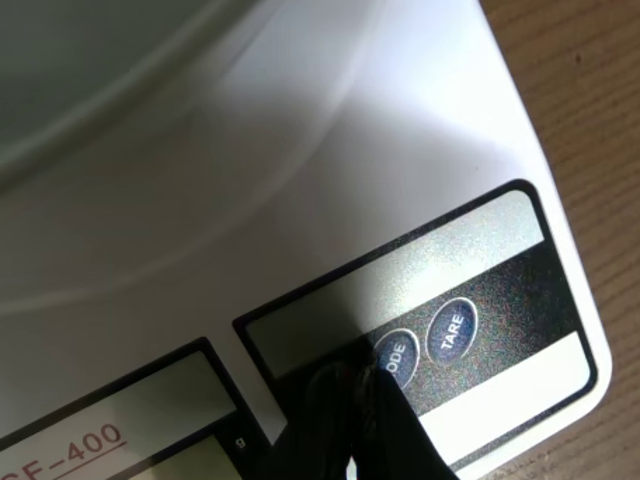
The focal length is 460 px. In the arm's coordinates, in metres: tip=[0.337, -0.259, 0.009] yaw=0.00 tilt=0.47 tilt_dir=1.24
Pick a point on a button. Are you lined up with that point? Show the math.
Button: at (455, 320)
Going straight down, the gripper lands at: (352, 397)
Gap right in the image ≈ 0.022 m
Gap up in the image ≈ 0.016 m
Image right, in the arm's axes = (cos(yaw), sin(yaw)) = (cos(0.00), sin(0.00)) = (1.000, 0.000)
Image up, in the arm's axes = (-sin(yaw), cos(yaw)) = (0.000, 1.000)
Move = gap right · image right + gap up · image up = 0.022 · (1.000, 0.000) + 0.016 · (0.000, 1.000) = (0.022, 0.016) m
New position = tip + move = (0.337, -0.259) + (0.022, 0.016) = (0.359, -0.243) m
Length of the move = √(0.022² + 0.016²) = 0.027 m
Lined up (within 0.02 m)? 0.027 ≥ 0.02, so no
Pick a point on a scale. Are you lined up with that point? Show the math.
Scale: at (264, 205)
Going straight down, the gripper lands at: (352, 397)
Gap right in the image ≈ -0.018 m
Gap up in the image ≈ 0.039 m
Image right, in the arm's axes = (cos(yaw), sin(yaw)) = (cos(0.00), sin(0.00)) = (1.000, 0.000)
Image up, in the arm's axes = (-sin(yaw), cos(yaw)) = (0.000, 1.000)
Move = gap right · image right + gap up · image up = -0.018 · (1.000, 0.000) + 0.039 · (0.000, 1.000) = (-0.018, 0.039) m
New position = tip + move = (0.337, -0.259) + (-0.018, 0.039) = (0.319, -0.220) m
Length of the move = √((-0.018)² + 0.039²) = 0.043 m
Lined up (within 0.02 m)? 0.043 ≥ 0.02, so no
